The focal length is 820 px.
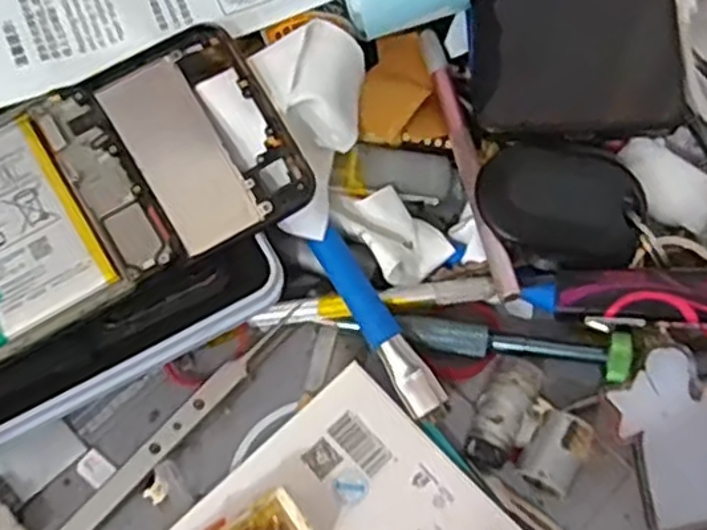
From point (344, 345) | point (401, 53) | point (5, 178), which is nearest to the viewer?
point (5, 178)

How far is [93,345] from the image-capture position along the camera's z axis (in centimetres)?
26.6

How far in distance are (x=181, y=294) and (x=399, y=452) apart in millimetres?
90

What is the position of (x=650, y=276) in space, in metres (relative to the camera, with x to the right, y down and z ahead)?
(0.099, 0.004, 0.274)

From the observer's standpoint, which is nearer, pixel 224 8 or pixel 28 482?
pixel 28 482

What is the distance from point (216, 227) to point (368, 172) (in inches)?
2.45

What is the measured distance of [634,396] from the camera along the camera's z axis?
0.905 ft

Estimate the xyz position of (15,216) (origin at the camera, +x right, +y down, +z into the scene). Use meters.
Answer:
(-0.107, -0.015, 0.264)

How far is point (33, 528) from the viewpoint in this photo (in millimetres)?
265

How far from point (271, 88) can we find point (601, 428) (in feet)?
0.534

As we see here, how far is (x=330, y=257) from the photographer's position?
284 mm

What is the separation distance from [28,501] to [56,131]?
0.123 metres

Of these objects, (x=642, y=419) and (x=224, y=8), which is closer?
(x=642, y=419)

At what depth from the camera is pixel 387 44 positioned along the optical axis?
12.96 inches

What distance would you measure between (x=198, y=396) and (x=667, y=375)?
159 millimetres

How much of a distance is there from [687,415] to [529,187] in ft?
0.309

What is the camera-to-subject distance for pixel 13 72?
0.286 meters

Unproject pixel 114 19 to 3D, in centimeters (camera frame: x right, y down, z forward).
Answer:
(-8.3, -8.5, 29.7)

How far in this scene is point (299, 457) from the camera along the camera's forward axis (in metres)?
0.266

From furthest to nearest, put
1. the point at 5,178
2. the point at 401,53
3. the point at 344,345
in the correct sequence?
1. the point at 401,53
2. the point at 344,345
3. the point at 5,178

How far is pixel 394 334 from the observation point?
0.276 metres

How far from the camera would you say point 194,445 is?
28.1cm
